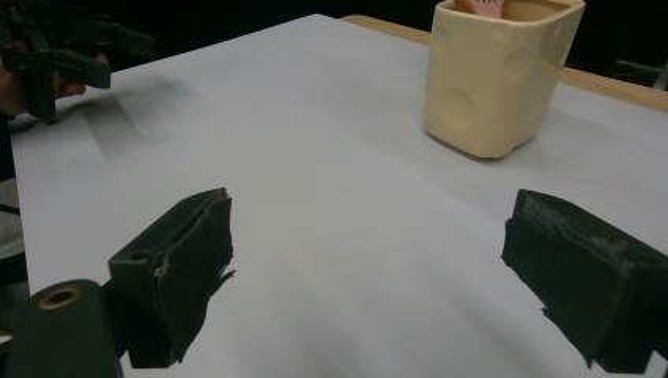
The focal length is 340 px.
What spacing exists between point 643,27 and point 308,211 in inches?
78.88

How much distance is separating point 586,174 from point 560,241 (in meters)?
0.238

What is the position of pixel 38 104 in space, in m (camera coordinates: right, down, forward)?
(-0.304, -0.087, 0.351)

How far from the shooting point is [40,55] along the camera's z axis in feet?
0.926

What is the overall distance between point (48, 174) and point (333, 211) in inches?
10.74

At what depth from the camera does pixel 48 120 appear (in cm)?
39.5

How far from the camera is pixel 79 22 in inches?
13.49

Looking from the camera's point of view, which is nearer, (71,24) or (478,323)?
(478,323)

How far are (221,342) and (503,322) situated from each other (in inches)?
5.92

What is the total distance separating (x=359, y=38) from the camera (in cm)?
52.5

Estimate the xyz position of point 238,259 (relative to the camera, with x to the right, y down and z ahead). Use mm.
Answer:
(-62, 46, 225)

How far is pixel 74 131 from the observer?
0.371 metres

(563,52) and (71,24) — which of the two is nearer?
(563,52)

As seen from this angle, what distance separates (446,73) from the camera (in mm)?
259

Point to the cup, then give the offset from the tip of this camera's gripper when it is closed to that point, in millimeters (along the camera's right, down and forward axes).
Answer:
[500, 76], offset (103, -82, 117)

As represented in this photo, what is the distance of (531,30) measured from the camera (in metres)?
0.209

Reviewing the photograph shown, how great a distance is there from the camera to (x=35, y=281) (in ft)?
0.731
